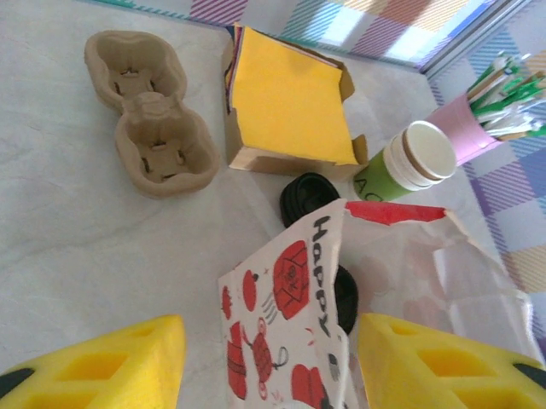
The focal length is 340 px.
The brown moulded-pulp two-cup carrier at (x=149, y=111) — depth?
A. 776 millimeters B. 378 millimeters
B
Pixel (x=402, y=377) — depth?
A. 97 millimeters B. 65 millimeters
B
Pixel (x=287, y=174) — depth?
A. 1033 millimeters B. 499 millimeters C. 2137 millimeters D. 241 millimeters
B
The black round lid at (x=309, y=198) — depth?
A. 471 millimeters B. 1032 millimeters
A
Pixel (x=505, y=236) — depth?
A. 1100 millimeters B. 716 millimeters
B
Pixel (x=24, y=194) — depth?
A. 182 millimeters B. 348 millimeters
B
